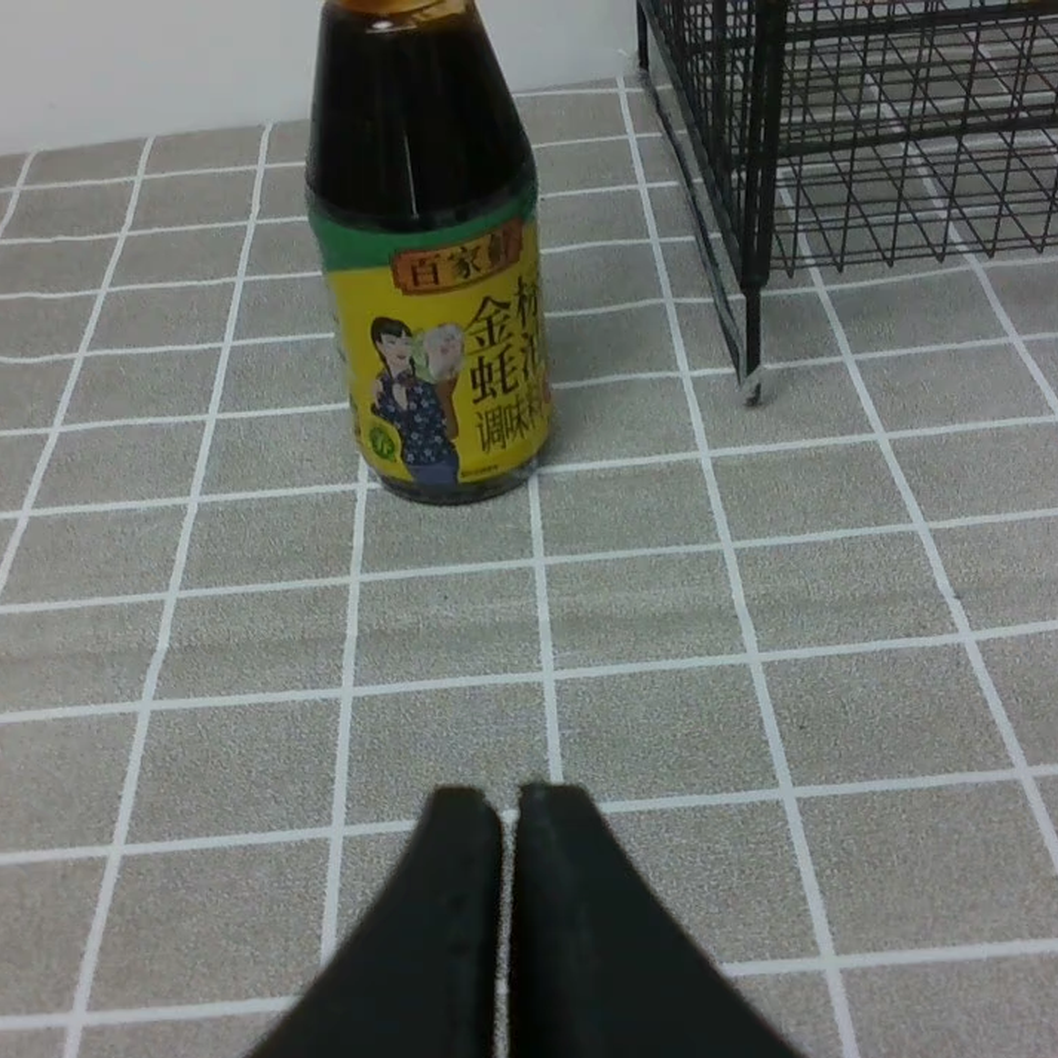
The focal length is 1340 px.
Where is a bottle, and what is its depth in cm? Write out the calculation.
Position in the image: (431, 296)
Edges: (321, 256), (537, 243)
Apparent span = √((537 − 321)² + (256 − 243)²) = 216 px
Actual span ≈ 5.3 cm
Depth = focal length × actual span ÷ apparent span = 1340 × 5.3 ÷ 216 = 32.9 cm
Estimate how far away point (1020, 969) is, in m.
0.254
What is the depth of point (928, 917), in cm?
26.3
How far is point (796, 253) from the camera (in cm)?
44.8
